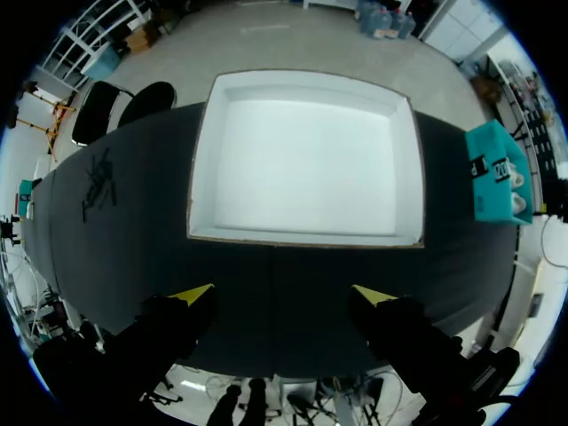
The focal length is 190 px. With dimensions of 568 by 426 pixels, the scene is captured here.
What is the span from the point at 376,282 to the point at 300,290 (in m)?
0.164

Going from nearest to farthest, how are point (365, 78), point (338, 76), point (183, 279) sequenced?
1. point (338, 76)
2. point (183, 279)
3. point (365, 78)

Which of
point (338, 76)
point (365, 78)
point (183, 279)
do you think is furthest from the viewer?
point (365, 78)

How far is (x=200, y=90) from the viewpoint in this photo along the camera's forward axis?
0.603 meters

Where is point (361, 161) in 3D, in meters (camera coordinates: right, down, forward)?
(0.156, -0.115, 0.347)

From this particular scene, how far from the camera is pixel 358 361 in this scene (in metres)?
0.347

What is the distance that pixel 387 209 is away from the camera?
1.135 feet

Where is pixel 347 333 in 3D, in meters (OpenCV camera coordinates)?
(0.140, 0.257, 0.347)

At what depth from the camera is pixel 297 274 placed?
34.7cm

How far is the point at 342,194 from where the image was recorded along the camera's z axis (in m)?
0.347

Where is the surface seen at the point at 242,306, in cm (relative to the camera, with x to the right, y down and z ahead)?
(-8.6, 18.0, 34.6)

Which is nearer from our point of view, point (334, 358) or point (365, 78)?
point (334, 358)

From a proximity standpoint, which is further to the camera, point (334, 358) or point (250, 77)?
point (334, 358)

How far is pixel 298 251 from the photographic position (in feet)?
1.140

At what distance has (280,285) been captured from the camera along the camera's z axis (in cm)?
34.7

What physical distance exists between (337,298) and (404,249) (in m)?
0.181

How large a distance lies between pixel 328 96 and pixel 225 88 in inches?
8.16

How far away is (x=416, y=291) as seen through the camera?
0.347 metres

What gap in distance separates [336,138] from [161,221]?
16.26 inches

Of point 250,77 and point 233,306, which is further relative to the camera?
point 233,306

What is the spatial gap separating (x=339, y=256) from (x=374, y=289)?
0.374ft

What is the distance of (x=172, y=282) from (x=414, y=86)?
4.064 ft

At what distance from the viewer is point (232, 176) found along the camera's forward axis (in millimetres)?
346
